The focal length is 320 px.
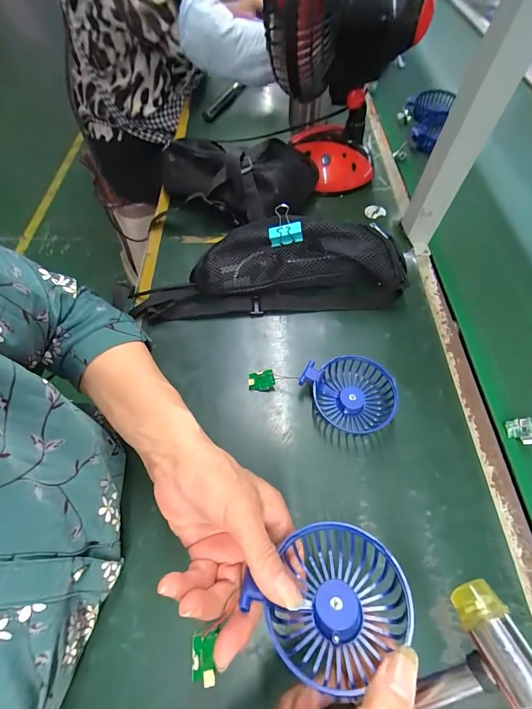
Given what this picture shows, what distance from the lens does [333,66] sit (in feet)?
1.449

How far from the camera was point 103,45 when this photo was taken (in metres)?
0.652

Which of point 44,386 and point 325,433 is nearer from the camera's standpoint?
point 44,386

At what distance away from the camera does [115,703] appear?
25.9 centimetres

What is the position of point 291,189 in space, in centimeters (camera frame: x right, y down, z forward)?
(4.0, -25.9, 49.9)

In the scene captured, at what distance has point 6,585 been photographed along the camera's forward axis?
0.194 metres

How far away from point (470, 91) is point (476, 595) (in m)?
0.437

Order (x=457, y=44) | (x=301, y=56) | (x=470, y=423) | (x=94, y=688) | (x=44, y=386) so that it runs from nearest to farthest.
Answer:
(x=44, y=386) < (x=94, y=688) < (x=470, y=423) < (x=301, y=56) < (x=457, y=44)

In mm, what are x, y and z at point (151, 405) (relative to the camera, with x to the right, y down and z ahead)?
(-95, 42, 262)

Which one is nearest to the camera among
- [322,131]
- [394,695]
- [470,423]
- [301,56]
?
[394,695]

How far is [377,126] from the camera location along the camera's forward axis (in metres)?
0.673

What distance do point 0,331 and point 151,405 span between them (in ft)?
0.418

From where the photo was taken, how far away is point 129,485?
1.069ft

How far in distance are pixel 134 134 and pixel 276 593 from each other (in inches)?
36.88

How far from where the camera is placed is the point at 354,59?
1.493 feet

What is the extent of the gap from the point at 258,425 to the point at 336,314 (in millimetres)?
185

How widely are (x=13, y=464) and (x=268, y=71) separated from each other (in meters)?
0.798

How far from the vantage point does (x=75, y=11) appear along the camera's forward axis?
23.61 inches

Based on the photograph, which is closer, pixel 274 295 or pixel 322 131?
pixel 274 295

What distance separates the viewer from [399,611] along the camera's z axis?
0.209 m

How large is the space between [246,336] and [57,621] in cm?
31.2

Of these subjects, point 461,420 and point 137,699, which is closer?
point 137,699

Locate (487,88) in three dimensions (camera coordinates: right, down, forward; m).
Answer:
(0.219, -0.263, 0.315)
